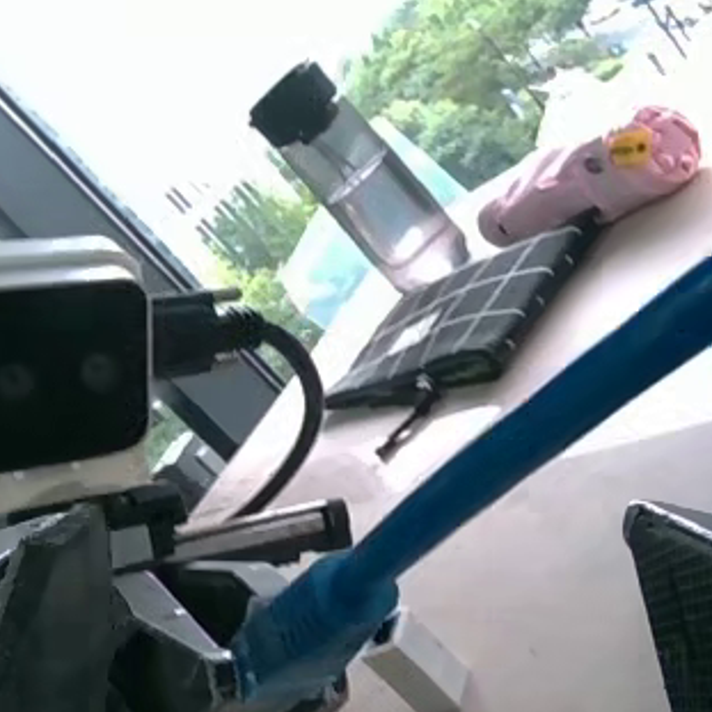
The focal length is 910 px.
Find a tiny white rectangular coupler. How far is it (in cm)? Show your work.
Position in the image: (410, 665)
Edge pixels: (399, 694), (443, 645)
Size in the image = √((443 − 399)² + (694 − 645)²) = 66 px
Real size ≈ 2.3 cm
Distance from the camera = focal length × real size / size in the image = 910 × 2.3 / 66 = 31.7 cm
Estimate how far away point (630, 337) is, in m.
0.072
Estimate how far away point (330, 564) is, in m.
0.111
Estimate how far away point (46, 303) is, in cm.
19.5
